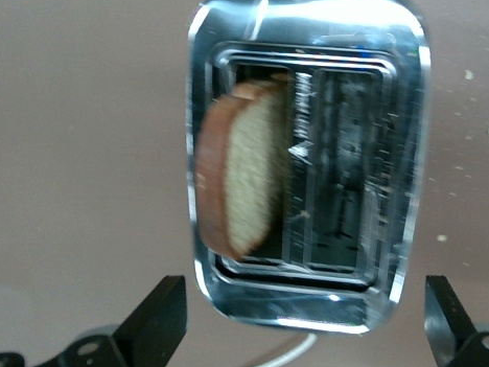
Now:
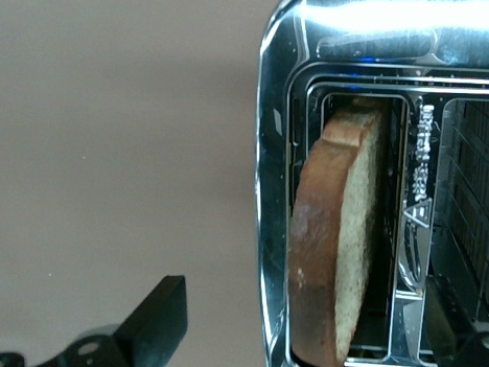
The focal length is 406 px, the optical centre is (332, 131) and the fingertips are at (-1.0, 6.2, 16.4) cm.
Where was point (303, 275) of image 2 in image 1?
[201, 178]
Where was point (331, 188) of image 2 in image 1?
[223, 121]
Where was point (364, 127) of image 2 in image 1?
[260, 87]
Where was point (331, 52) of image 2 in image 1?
[238, 34]
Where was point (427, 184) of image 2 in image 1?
[309, 132]
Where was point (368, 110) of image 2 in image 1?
[268, 79]
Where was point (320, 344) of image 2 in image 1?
[212, 228]
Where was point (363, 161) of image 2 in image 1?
[259, 112]
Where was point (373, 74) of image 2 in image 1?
[267, 51]
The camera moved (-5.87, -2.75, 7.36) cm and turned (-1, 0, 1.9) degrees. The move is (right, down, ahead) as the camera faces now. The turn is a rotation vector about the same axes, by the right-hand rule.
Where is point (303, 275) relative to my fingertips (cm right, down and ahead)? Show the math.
In image 1: (201, 178)
Lens distortion: small
Corrected for the turn = (201, 178) rotated by (1, 0, -1.9) degrees = (203, 175)
Shift in x = 203 − 303 = -100 px
Pixels from centre = 203 − 332 = -129 px
Depth = (focal length × move right − pixels from centre × move ahead) ÷ shift = (406 × (-5.87) − (-129) × 7.36) ÷ (-100) = (-2383.22 − (-949.44)) ÷ (-100) = -1433.78 ÷ (-100) = 14.3 cm
Right of the camera = (x − centre x) × depth ÷ focal length = (303 − 332) × 14.3 ÷ 406 = -1.0 cm
Down from the camera = (y − centre y) × depth ÷ focal length = (275 − 131) × 14.3 ÷ 406 = 5.1 cm
From the fingertips = (right, down, depth) − fingertips = (-1.0, 5.1, 14.3) − (-1.0, 6.2, 16.4) = (0.0, -1.1, -2.1) cm
Between the fingers? maybe
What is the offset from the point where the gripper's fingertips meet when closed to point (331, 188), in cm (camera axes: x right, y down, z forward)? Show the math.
In image 1: (223, 121)
Lens distortion: small
Corrected for the turn = (223, 121) rotated by (1, 0, -1.9) degrees = (223, 118)
Shift in x = 223 − 331 = -108 px
Pixels from centre = 223 − 332 = -109 px
Depth = (focal length × move right − pixels from centre × move ahead) ÷ shift = (406 × (-5.87) − (-109) × 7.36) ÷ (-108) = (-2383.22 − (-802.24)) ÷ (-108) = -1580.98 ÷ (-108) = 14.6 cm
Right of the camera = (x − centre x) × depth ÷ focal length = (331 − 332) × 14.6 ÷ 406 = 0.0 cm
Down from the camera = (y − centre y) × depth ÷ focal length = (188 − 131) × 14.6 ÷ 406 = 2.0 cm
From the fingertips = (right, down, depth) − fingertips = (0.0, 2.0, 14.6) − (-1.0, 6.2, 16.4) = (1.0, -4.2, -1.8) cm
Between the fingers? no
